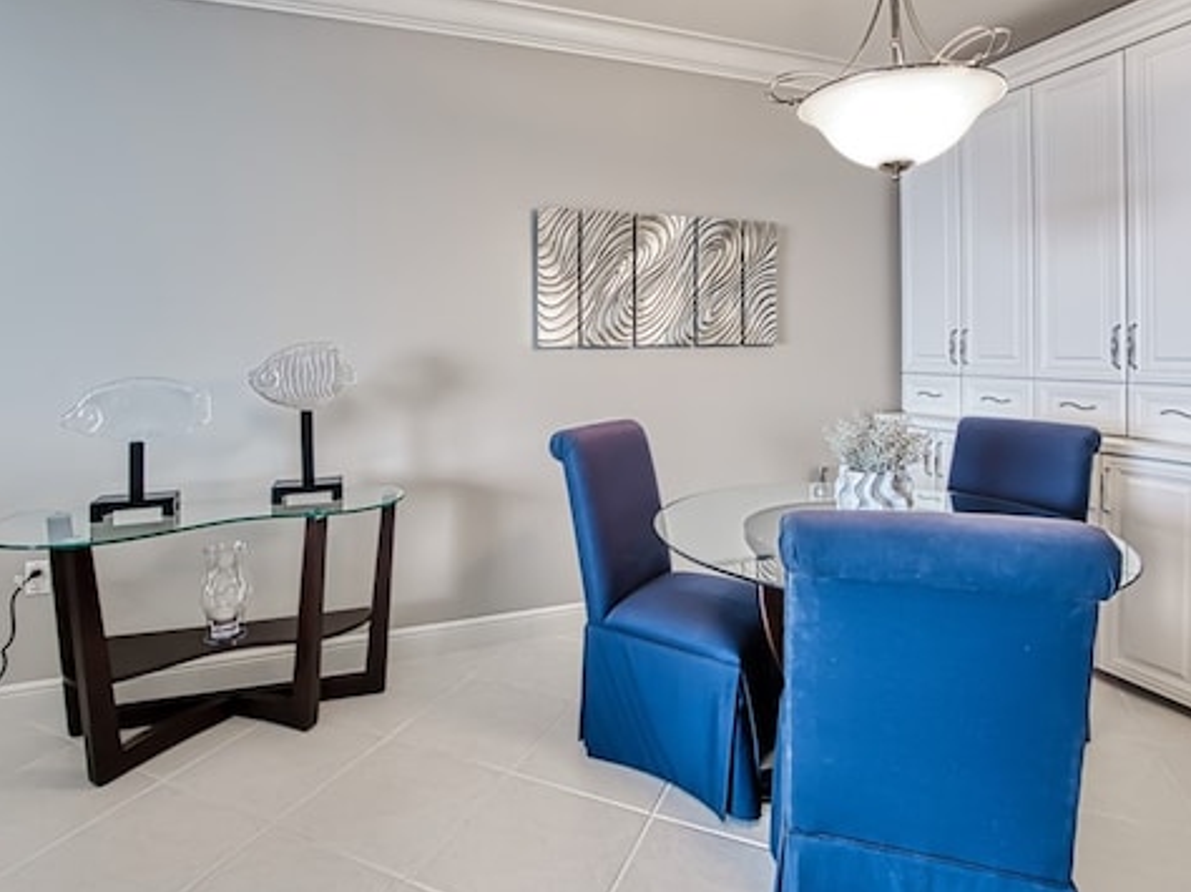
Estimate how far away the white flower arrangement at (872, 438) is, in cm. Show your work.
Opposite edges: (827, 441), (928, 441)
True size ≈ 26.2 cm
Apparent size = 928 − 827 = 101 px
Focal length ≈ 770 px
Depth = focal length × true size / apparent size = 770 × 26.2 / 101 = 199.7 cm
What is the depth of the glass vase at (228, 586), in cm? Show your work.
Opposite edges: (225, 542), (225, 643)
True size ≈ 33.1 cm
Apparent size = 643 − 542 = 101 px
Depth = focal length × true size / apparent size = 770 × 33.1 / 101 = 252.3 cm
